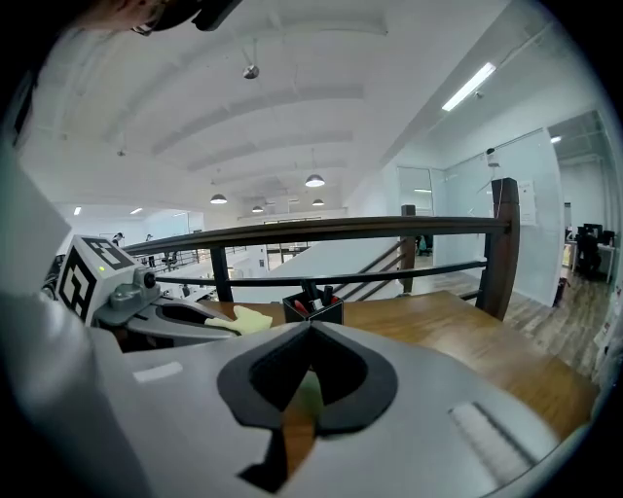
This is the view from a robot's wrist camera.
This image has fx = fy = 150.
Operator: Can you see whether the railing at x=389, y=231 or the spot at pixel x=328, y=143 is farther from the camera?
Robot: The spot at pixel x=328, y=143.
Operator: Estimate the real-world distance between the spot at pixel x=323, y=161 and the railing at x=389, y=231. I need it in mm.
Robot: 5150 millimeters.
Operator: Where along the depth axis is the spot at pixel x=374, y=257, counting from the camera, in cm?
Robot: 213.4 centimeters.
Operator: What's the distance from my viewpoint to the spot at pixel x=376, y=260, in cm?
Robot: 208.1 centimeters.
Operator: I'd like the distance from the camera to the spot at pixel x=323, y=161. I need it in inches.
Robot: 185.5 inches.
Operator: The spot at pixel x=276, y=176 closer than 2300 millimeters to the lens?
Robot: No.
